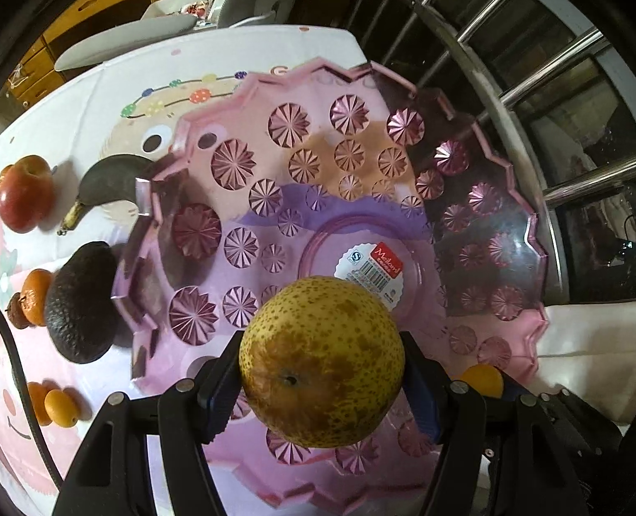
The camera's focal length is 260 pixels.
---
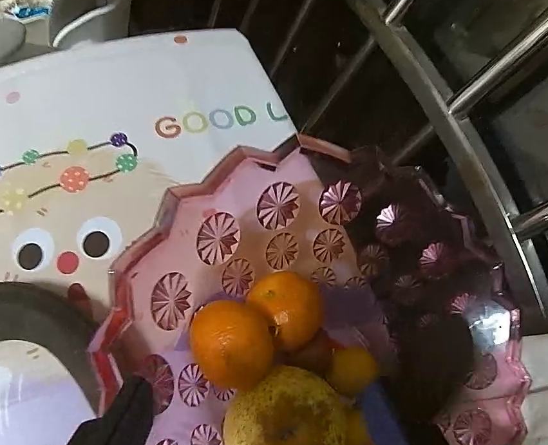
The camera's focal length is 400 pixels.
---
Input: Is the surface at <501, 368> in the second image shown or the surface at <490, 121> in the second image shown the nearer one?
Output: The surface at <501, 368> in the second image shown, it seems.
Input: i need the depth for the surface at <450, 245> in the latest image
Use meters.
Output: 0.260 m from the camera.
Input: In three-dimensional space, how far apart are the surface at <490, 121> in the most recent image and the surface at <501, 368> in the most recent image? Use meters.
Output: That's roughly 0.224 m.
